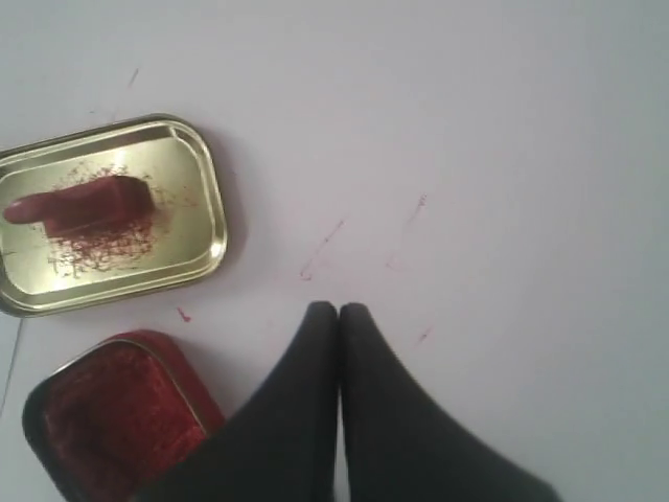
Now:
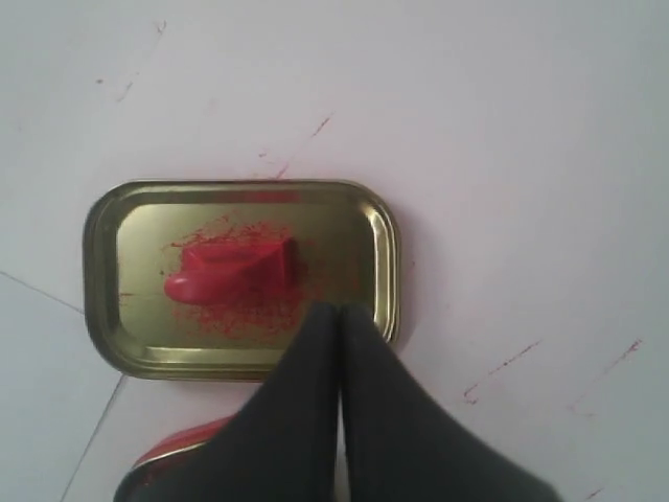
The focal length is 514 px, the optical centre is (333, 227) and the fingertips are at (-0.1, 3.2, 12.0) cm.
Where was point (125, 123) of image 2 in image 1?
out of view
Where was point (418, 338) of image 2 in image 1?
[252, 240]
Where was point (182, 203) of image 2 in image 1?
[37, 166]
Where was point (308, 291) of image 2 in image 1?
[156, 218]
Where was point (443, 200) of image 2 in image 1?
[246, 117]
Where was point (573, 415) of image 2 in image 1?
[389, 269]
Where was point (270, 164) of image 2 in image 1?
[100, 117]
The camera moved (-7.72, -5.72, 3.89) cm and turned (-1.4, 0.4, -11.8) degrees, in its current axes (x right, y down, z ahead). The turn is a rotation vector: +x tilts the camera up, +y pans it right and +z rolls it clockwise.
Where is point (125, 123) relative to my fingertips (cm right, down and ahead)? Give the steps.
In image 1: out of view, so can't triangulate
Estimated depth ≈ 23.2 cm
Right of the camera = (x − centre x) × depth / focal length = (125 − 333) × 23.2 / 514 = -9.4 cm
Down from the camera = (y − centre y) × depth / focal length = (123 − 227) × 23.2 / 514 = -4.7 cm
From the fingertips = (right, down, depth) − fingertips = (-9.4, -4.7, 23.2) − (-0.1, 3.2, 12.0) = (-9.3, -7.9, 11.2) cm
If I closed now, would that point be between the fingertips? no
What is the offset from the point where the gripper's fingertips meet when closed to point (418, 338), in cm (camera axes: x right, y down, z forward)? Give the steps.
In image 1: (252, 240)
Lens distortion: small
With the camera's turn undone = (252, 240) rotated by (1.4, -0.4, 11.8) degrees = (249, 210)
Disparity in x = 249 − 418 = -169 px
Pixels from centre = 249 − 333 = -84 px
Depth = (focal length × move right − pixels from centre × move ahead) / disparity = (514 × (-7.72) − (-84) × 3.89) / (-169) = (-3968.08 − (-326.76)) / (-169) = -3641.32 / (-169) = 21.5 cm
Right of the camera = (x − centre x) × depth / focal length = (418 − 333) × 21.5 / 514 = 3.6 cm
Down from the camera = (y − centre y) × depth / focal length = (338 − 227) × 21.5 / 514 = 4.6 cm
From the fingertips = (right, down, depth) − fingertips = (3.6, 4.6, 21.5) − (-0.1, 3.2, 12.0) = (3.7, 1.4, 9.5) cm
If I closed now, would that point be between the fingertips? no
